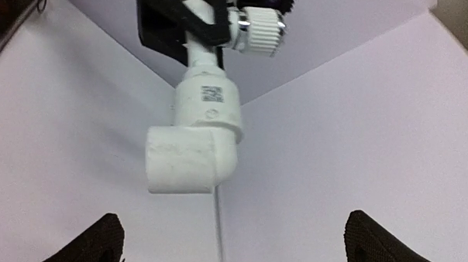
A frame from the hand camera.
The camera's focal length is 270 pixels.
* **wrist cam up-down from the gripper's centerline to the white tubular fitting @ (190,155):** Up by 0.5 inches.
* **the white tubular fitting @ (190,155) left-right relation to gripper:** Left.
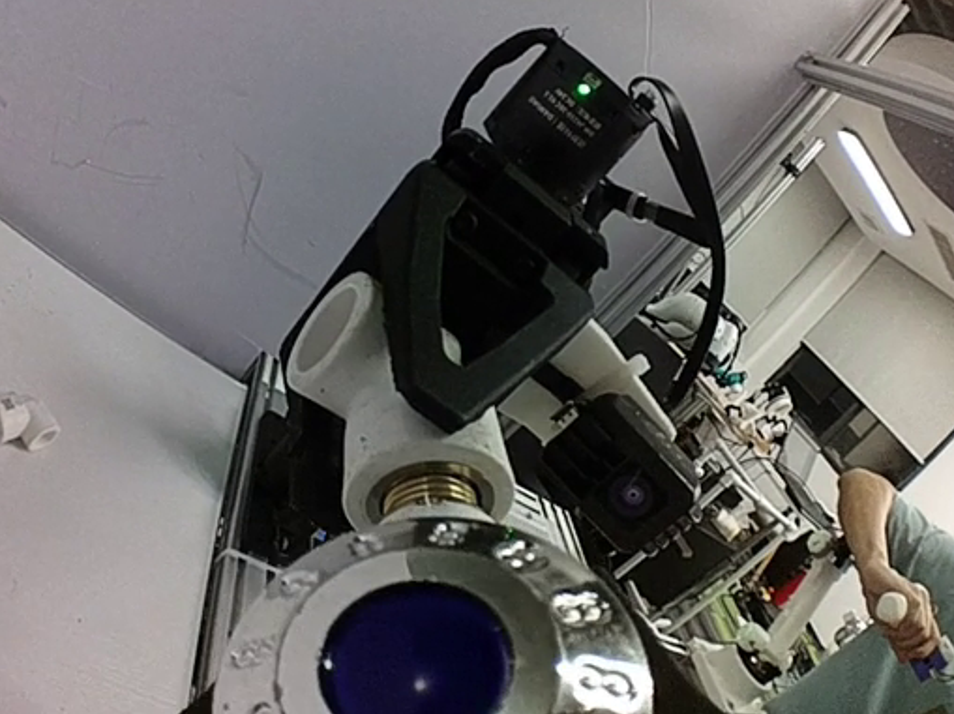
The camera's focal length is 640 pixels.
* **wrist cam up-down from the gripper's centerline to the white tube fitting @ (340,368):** Up by 0.1 inches.
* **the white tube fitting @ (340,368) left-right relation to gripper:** Left.
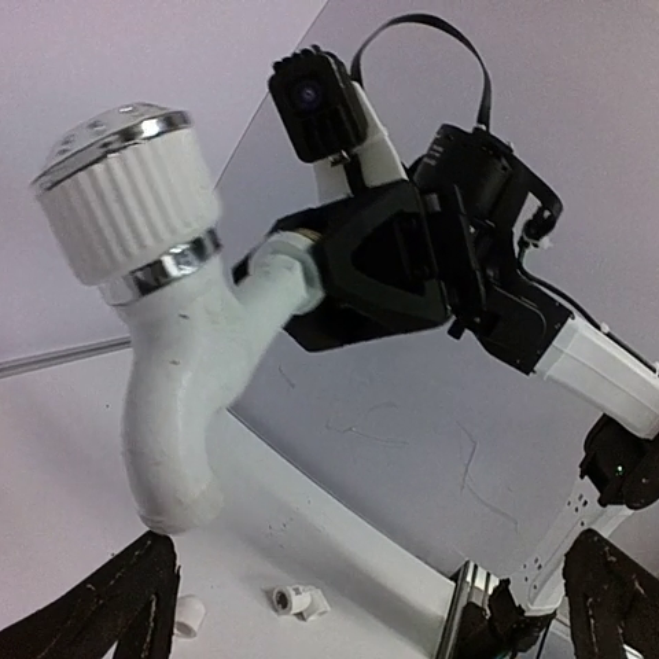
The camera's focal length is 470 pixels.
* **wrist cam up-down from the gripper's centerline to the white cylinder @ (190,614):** Down by 12.8 inches.
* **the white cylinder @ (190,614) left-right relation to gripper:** Left.
